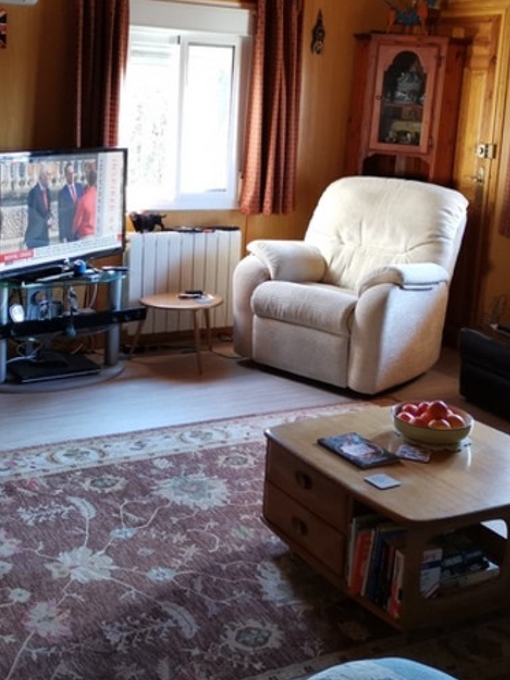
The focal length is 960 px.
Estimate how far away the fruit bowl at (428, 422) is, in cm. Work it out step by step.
Opposite edges: (393, 424), (473, 424)
Real size ≈ 26.2 cm
Apparent size = 473 - 393 = 80 px
Distance from the camera = focal length * real size / apparent size = 960 * 26.2 / 80 = 314.4 cm
